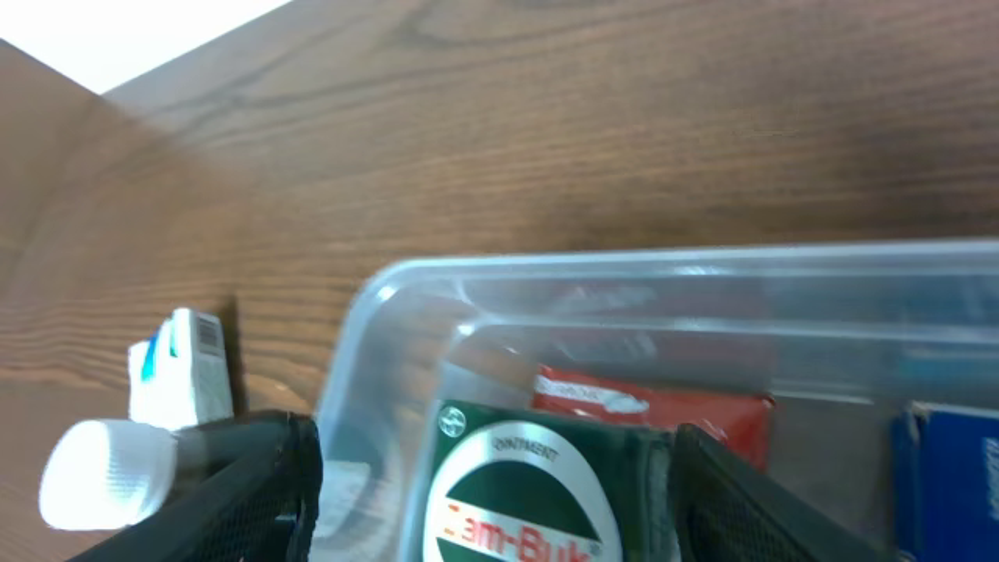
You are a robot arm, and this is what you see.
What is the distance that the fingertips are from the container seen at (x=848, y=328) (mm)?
83 mm

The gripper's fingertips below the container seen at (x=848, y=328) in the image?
yes

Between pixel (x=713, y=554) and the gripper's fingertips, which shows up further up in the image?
the gripper's fingertips

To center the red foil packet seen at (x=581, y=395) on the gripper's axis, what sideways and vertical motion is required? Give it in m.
right by 0.026 m / down by 0.024 m

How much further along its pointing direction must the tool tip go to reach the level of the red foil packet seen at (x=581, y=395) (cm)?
5.2 cm

